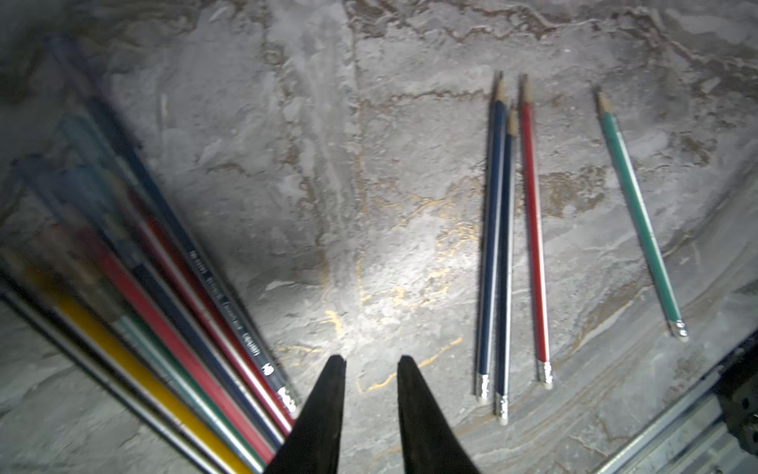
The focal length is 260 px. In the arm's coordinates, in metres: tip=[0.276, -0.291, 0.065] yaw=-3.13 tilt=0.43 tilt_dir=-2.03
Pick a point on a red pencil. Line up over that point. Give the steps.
Red pencil: at (527, 140)
Where the gripper would land: (353, 311)
Error right in the image ≈ 0.101 m
Error up in the image ≈ 0.090 m
Image right, in the arm's axes = (cos(yaw), sin(yaw)) = (cos(-3.13), sin(-3.13)) = (-1.000, -0.012)
Image up, in the arm's axes = (-sin(yaw), cos(yaw)) = (0.012, -1.000)
Move = error right × image right + error up × image up = 0.101 × (-1.000, -0.012) + 0.090 × (0.012, -1.000) = (-0.100, -0.091) m
New position = tip + move = (0.276, -0.291) + (-0.100, -0.091) = (0.176, -0.382) m
Length of the move = √((-0.100)² + (-0.091)²) = 0.135 m
Lined up before moving (within 0.02 m)? 0.135 ≥ 0.02, so no
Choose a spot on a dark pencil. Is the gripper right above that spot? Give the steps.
Dark pencil: at (493, 219)
Where the gripper would land: (353, 311)
Error right in the image ≈ 0.082 m
Error up in the image ≈ 0.047 m
Image right, in the arm's axes = (cos(yaw), sin(yaw)) = (cos(-3.13), sin(-3.13)) = (-1.000, -0.012)
Image up, in the arm's axes = (-sin(yaw), cos(yaw)) = (0.012, -1.000)
Move = error right × image right + error up × image up = 0.082 × (-1.000, -0.012) + 0.047 × (0.012, -1.000) = (-0.081, -0.048) m
New position = tip + move = (0.276, -0.291) + (-0.081, -0.048) = (0.195, -0.339) m
Length of the move = √((-0.081)² + (-0.048)²) = 0.094 m
Lined up (within 0.02 m)? 0.094 ≥ 0.02, so no
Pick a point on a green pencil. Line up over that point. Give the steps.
Green pencil: at (627, 180)
Where the gripper would land: (353, 311)
Error right in the image ≈ 0.175 m
Error up in the image ≈ 0.069 m
Image right, in the arm's axes = (cos(yaw), sin(yaw)) = (cos(-3.13), sin(-3.13)) = (-1.000, -0.012)
Image up, in the arm's axes = (-sin(yaw), cos(yaw)) = (0.012, -1.000)
Move = error right × image right + error up × image up = 0.175 × (-1.000, -0.012) + 0.069 × (0.012, -1.000) = (-0.174, -0.071) m
New position = tip + move = (0.276, -0.291) + (-0.174, -0.071) = (0.102, -0.362) m
Length of the move = √((-0.174)² + (-0.071)²) = 0.188 m
Lined up before moving (within 0.02 m)? 0.188 ≥ 0.02, so no
